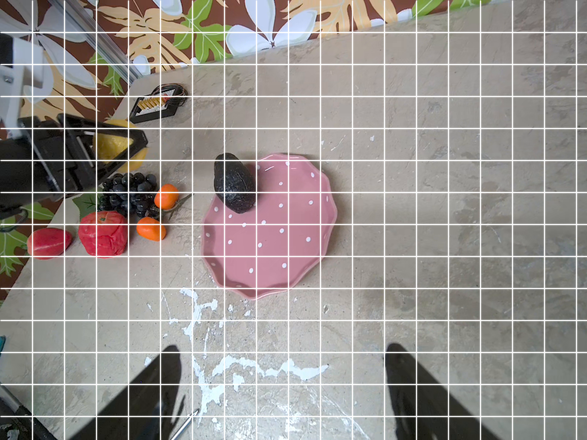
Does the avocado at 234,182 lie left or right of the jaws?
Left.
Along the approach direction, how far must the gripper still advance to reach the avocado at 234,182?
Around 24.9 cm.
